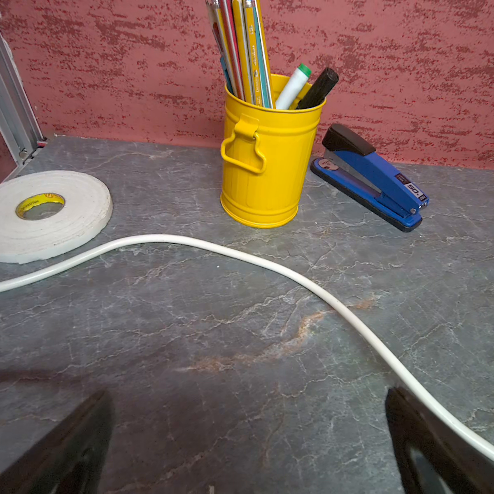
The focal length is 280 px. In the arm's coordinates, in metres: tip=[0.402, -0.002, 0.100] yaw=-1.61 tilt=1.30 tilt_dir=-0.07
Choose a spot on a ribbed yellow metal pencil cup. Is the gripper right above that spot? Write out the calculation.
Ribbed yellow metal pencil cup: pixel (267, 170)
Going straight down, the gripper lands at: (232, 468)
Error right in the picture ≈ 0.020 m
Error up in the picture ≈ 0.193 m
Picture right, in the arm's axes = (cos(yaw), sin(yaw)) = (cos(-1.61), sin(-1.61)) = (-0.039, -0.999)
Picture up, in the arm's axes = (-sin(yaw), cos(yaw)) = (0.999, -0.039)
Move = error right · picture right + error up · picture up = 0.020 · (-0.039, -0.999) + 0.193 · (0.999, -0.039) = (0.192, -0.028) m
Goal = tip + move = (0.402, -0.002) + (0.192, -0.028) = (0.594, -0.030) m
Distance to move = √(0.192² + (-0.028)²) = 0.194 m
Lined up (within 0.02 m)? 0.194 ≥ 0.02, so no
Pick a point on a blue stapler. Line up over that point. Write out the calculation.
Blue stapler: pixel (373, 180)
Going straight down, the gripper lands at: (232, 468)
Error right in the picture ≈ 0.154 m
Error up in the picture ≈ 0.252 m
Picture right, in the arm's axes = (cos(yaw), sin(yaw)) = (cos(-1.61), sin(-1.61)) = (-0.039, -0.999)
Picture up, in the arm's axes = (-sin(yaw), cos(yaw)) = (0.999, -0.039)
Move = error right · picture right + error up · picture up = 0.154 · (-0.039, -0.999) + 0.252 · (0.999, -0.039) = (0.246, -0.164) m
Goal = tip + move = (0.402, -0.002) + (0.246, -0.164) = (0.648, -0.166) m
Distance to move = √(0.246² + (-0.164)²) = 0.296 m
Lined up before the move (within 0.02 m)? 0.296 ≥ 0.02, so no
